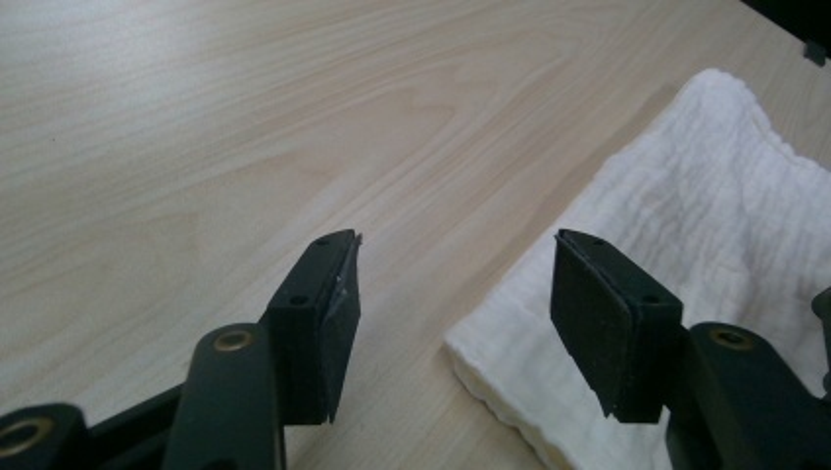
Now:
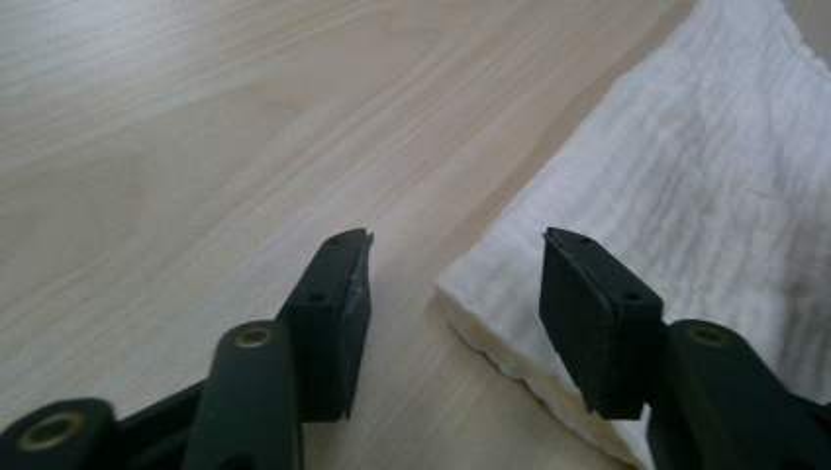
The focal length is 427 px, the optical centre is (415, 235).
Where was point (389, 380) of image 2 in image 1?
[401, 423]
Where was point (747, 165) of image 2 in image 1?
[720, 240]
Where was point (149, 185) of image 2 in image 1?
[204, 239]
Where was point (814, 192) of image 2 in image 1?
[779, 267]
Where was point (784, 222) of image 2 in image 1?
[752, 293]
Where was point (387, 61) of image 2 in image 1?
[407, 135]
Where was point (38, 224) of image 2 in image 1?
[112, 271]
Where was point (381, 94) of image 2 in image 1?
[402, 165]
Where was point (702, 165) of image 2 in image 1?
[680, 240]
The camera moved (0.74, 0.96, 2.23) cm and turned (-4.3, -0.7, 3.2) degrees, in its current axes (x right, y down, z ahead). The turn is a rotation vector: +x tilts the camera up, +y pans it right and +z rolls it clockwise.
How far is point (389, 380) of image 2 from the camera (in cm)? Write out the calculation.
In image 1: (401, 423)
Lens distortion: small
With the camera's turn undone = (401, 423) rotated by (4.3, 0.7, -3.2) degrees = (416, 386)
Parallax in x = 416 - 389 = 27 px
Pixels from centre = 416 - 415 = 1 px
Depth = (focal length · move right - pixels from centre · move ahead) / parallax = (427 · 0.74 - 1 · 2.23) / 27 = (315.98 - 2.23) / 27 = 313.75 / 27 = 11.6 cm
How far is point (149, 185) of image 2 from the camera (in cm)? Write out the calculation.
In image 1: (204, 239)
Lens distortion: small
With the camera's turn undone = (204, 239) rotated by (4.3, 0.7, -3.2) degrees = (210, 219)
Parallax in x = 210 - 149 = 61 px
Pixels from centre = 210 - 415 = -205 px
Depth = (focal length · move right - pixels from centre · move ahead) / parallax = (427 · 0.74 - (-205) · 2.23) / 61 = (315.98 - (-457.15)) / 61 = 773.13 / 61 = 12.7 cm
